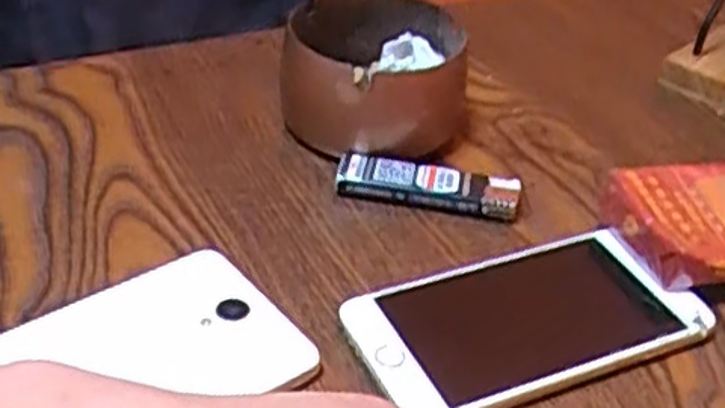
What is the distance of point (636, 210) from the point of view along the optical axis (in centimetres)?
38.0

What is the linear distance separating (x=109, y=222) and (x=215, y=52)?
15.4cm

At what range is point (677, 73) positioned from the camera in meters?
0.512

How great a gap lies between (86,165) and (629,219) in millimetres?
234

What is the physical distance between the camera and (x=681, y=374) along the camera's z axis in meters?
0.342

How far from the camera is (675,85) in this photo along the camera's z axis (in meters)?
0.513

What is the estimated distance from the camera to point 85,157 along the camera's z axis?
1.375ft

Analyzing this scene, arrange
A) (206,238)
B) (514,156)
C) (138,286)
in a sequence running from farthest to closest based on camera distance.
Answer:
(514,156), (206,238), (138,286)

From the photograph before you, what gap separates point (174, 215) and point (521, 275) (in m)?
0.147

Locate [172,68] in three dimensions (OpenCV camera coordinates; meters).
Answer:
(-0.101, -0.072, 0.501)

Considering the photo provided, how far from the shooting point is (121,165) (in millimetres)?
407

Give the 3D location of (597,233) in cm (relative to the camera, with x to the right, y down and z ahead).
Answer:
(9.9, 1.2, 39.6)

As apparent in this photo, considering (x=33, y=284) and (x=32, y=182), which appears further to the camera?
(x=32, y=182)

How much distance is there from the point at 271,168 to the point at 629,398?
0.606 ft

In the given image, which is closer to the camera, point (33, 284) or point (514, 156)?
point (33, 284)

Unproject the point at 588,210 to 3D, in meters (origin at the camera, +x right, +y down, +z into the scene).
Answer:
(0.100, 0.003, 0.416)

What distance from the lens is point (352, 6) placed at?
462mm

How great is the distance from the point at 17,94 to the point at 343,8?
0.544ft

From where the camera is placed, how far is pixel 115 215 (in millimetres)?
391

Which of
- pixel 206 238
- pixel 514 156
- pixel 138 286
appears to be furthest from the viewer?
pixel 514 156

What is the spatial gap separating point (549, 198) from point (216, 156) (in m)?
0.150

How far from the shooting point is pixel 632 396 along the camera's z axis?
0.335 meters

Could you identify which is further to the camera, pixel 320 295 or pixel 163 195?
pixel 163 195
